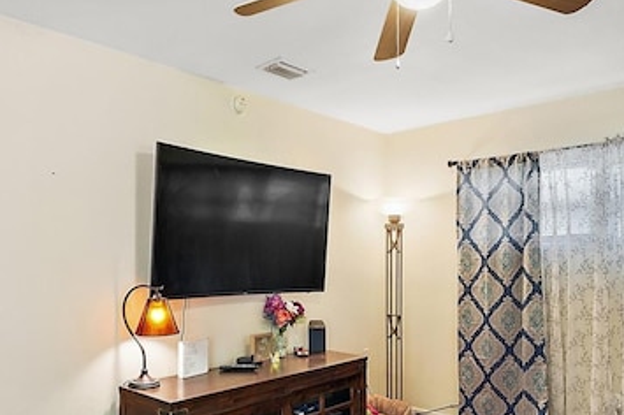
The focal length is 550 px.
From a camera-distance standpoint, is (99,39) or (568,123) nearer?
(99,39)

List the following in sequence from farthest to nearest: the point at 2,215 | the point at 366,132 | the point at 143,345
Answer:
1. the point at 366,132
2. the point at 143,345
3. the point at 2,215

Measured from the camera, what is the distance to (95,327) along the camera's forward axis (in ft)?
8.82

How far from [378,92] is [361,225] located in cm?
123

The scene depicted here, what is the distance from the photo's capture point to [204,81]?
3.40 m

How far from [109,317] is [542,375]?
9.57 feet

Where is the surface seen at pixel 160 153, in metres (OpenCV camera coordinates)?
(-0.79, -0.28, 2.82)

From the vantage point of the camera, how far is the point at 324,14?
8.62 feet

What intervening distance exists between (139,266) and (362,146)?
237 cm

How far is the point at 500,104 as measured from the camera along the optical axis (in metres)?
4.19

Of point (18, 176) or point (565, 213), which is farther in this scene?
point (565, 213)

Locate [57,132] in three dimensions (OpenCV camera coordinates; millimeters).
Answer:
(-1253, -365, 2621)

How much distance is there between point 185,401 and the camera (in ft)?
8.10

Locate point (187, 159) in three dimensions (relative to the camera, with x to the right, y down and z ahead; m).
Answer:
(-0.69, -0.26, 2.97)

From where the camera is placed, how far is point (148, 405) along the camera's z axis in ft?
8.34

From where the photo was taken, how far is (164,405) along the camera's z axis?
2451 millimetres

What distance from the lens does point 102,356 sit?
2.71 meters

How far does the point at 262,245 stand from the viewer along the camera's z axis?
3.48 meters

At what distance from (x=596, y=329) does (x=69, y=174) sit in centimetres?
335

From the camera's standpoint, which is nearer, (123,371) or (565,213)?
(123,371)

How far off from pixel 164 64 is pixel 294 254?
4.80 ft

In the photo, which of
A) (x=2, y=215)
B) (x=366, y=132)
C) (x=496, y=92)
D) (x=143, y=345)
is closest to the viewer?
(x=2, y=215)

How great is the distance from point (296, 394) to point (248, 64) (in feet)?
6.31
